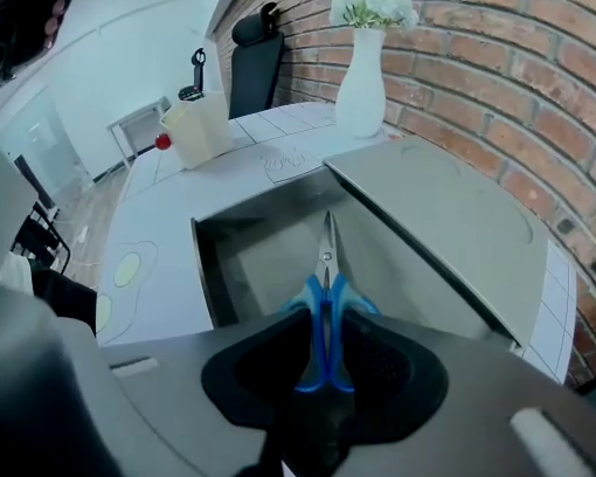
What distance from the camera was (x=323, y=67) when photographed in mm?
432

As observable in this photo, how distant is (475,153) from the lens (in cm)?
20.6

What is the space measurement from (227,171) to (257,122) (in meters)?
0.225

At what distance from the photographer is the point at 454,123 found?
21.6 centimetres

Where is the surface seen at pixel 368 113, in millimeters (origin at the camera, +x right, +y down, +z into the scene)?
(127, -236, 271)

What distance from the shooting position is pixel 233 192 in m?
0.243

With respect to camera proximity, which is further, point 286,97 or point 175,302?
point 286,97

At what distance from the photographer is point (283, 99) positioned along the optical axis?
74.5 centimetres

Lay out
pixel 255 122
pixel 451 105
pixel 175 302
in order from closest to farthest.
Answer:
pixel 175 302 < pixel 451 105 < pixel 255 122

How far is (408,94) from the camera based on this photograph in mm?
264

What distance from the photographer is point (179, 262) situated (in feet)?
0.600

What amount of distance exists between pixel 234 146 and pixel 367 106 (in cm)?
27.2

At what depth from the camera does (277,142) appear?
1.061 feet

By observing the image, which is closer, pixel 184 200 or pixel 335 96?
pixel 184 200

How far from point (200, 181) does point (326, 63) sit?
540mm

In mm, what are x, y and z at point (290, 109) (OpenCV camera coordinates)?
(-33, -379, 451)

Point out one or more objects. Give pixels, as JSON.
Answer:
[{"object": "open grey container", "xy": [210, 270]}]
